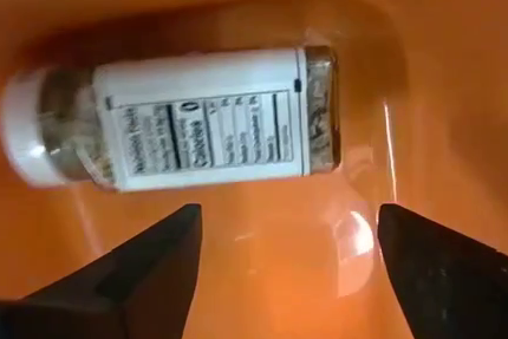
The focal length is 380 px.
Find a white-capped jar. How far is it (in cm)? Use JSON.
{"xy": [195, 119], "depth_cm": 11.8}
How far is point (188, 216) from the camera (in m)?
0.095
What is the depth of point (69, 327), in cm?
4.5
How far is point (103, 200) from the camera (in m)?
0.169
